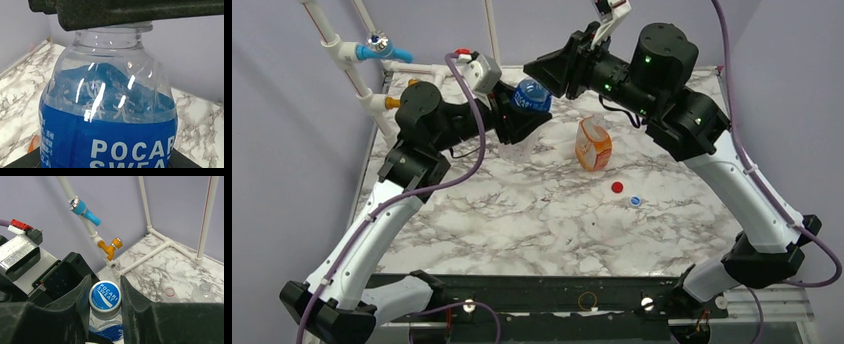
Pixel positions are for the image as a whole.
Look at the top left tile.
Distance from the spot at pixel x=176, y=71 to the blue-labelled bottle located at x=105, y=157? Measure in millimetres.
Somewhere around 814 millimeters.
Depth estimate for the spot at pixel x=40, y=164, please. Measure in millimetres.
About 91 millimeters from the camera.
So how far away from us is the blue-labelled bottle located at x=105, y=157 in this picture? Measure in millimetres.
Somewhere near 81 millimeters.
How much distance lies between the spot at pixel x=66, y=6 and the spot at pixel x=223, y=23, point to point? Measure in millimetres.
Roughly 730 millimeters in a straight line.
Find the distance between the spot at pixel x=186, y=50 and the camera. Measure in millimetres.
802 millimeters or so.
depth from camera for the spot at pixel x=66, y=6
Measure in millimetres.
Looks like 70 millimeters.
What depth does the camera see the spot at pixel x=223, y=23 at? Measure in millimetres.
Roughly 710 millimeters from the viewpoint.
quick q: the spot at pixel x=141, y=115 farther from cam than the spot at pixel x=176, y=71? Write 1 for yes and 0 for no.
0
